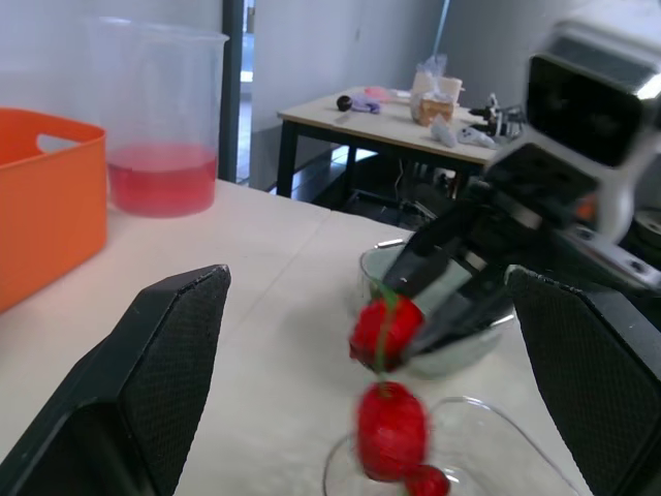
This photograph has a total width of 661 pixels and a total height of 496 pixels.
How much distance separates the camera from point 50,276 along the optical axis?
0.442m

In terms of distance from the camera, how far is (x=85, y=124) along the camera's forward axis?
50.6cm

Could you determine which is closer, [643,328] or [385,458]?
[643,328]

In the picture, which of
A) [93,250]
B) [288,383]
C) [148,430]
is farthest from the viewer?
[93,250]

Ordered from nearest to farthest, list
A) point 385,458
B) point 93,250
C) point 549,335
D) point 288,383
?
1. point 549,335
2. point 385,458
3. point 288,383
4. point 93,250

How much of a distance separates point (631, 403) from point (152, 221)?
0.646 metres

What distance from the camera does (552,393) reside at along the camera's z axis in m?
0.081

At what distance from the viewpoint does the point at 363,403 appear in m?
0.137

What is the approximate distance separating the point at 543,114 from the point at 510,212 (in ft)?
0.133

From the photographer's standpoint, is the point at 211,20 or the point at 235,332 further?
the point at 211,20

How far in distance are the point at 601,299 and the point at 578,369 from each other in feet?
0.043

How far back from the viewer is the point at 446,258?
18.3 cm

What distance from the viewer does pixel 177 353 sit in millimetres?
71

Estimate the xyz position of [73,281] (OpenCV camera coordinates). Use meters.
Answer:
(-0.295, 0.037, 0.461)

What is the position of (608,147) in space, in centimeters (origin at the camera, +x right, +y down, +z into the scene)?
(9.7, -3.6, 14.6)

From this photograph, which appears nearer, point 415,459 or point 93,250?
point 415,459

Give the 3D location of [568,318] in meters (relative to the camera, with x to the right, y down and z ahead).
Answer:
(0.044, 0.013, 0.078)

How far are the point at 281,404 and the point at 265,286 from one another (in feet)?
0.585

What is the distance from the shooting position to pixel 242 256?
561 mm

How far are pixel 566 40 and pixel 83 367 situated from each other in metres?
0.150

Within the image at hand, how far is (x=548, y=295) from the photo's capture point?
85mm

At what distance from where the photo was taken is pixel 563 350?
0.079m

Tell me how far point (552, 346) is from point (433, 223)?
117 millimetres
